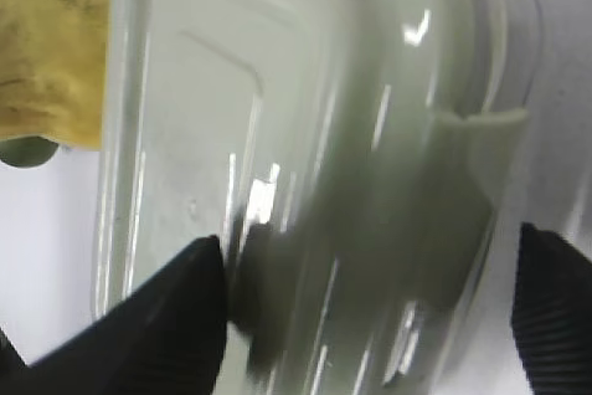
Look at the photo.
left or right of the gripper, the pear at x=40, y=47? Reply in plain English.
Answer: The pear at x=40, y=47 lies to the gripper's left.
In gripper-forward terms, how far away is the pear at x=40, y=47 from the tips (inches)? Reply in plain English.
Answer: The pear at x=40, y=47 lies ahead of the gripper tips, along the gripper axis, by 3.4 in.
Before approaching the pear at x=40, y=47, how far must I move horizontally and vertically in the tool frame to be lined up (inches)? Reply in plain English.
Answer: To center the pear at x=40, y=47 on the tool axis, the gripper moves 3.9 in left and 0.9 in up.
